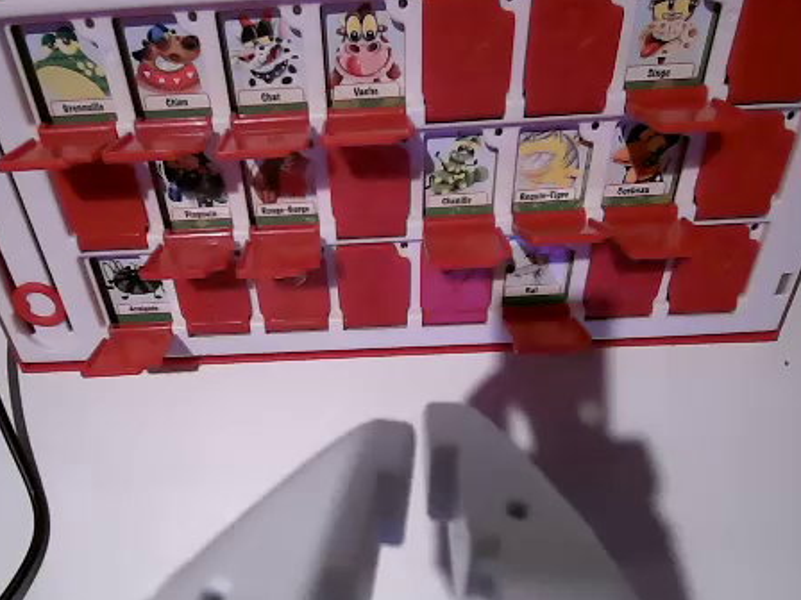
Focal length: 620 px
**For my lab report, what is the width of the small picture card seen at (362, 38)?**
Roughly 2.3cm

